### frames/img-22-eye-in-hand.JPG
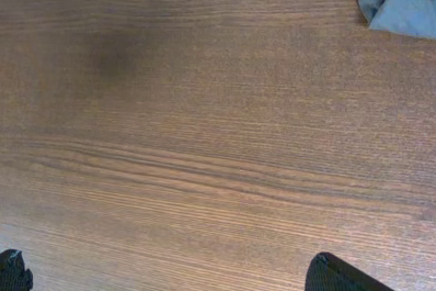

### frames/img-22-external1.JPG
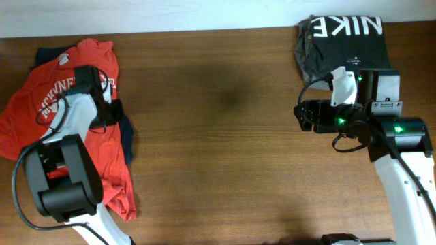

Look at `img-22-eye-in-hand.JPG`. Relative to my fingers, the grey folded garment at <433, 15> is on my right.
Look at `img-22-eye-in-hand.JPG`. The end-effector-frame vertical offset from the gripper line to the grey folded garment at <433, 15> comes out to 1.8 in up.
